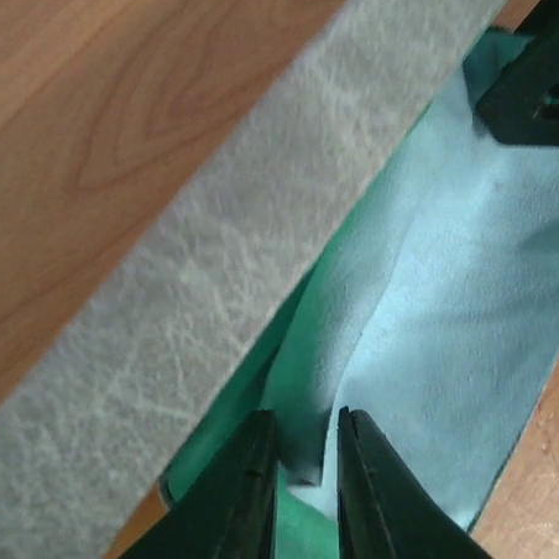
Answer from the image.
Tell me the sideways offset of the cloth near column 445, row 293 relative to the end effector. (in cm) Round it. Best guess: 4 centimeters right.
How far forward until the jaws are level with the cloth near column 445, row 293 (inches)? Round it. About 2 inches.
